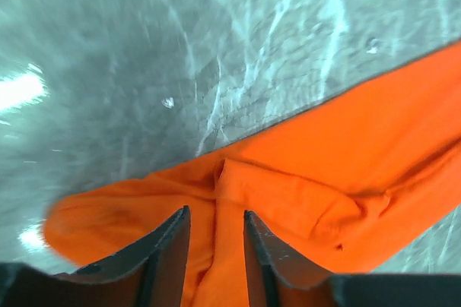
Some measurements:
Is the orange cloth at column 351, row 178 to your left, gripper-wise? Nope
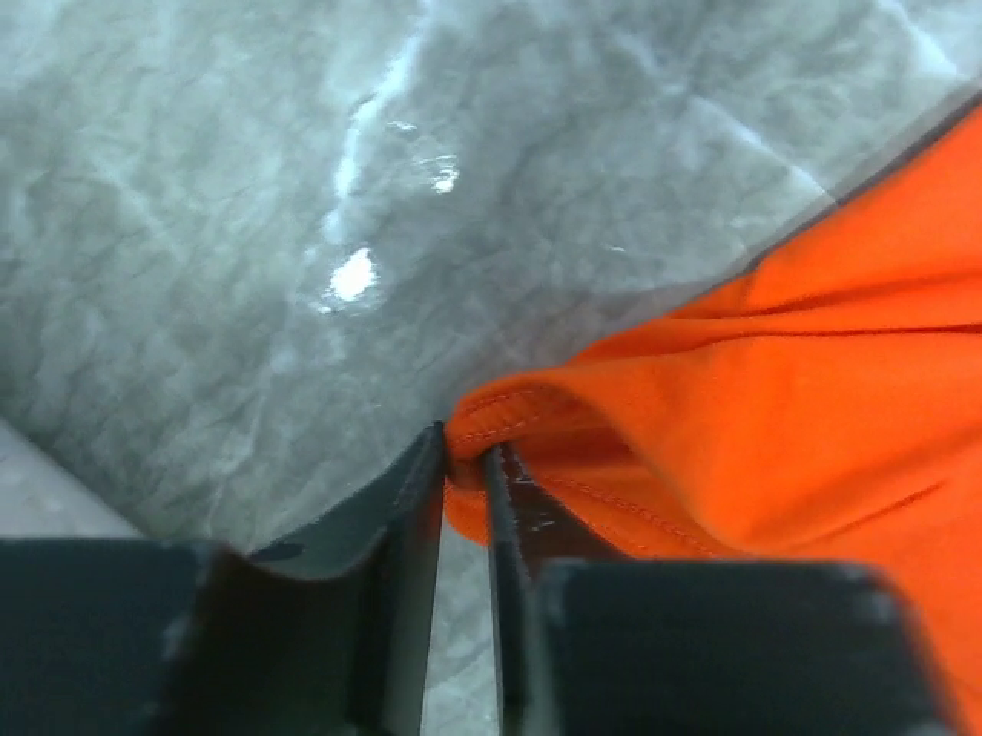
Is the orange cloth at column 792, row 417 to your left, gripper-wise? Nope
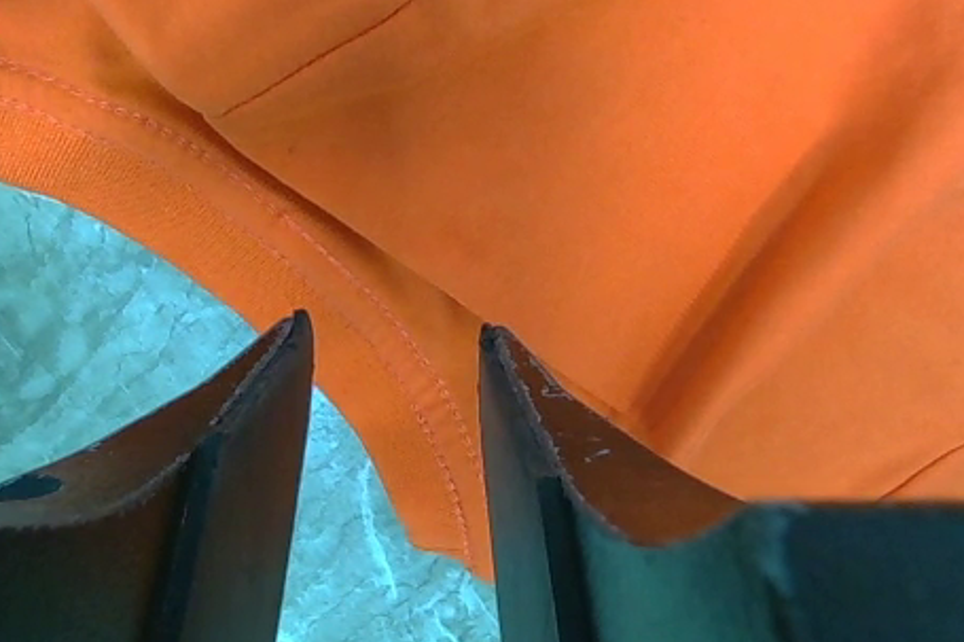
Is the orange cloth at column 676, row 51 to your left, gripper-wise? Nope
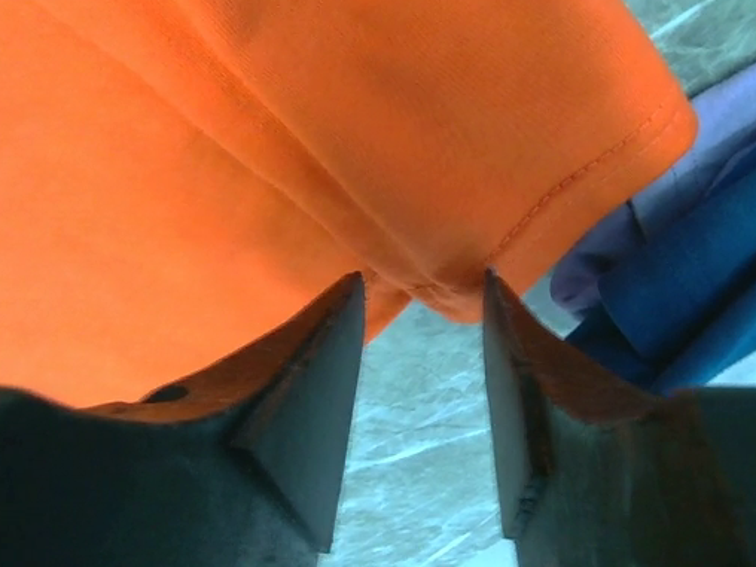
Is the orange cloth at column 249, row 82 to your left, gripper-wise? Yep
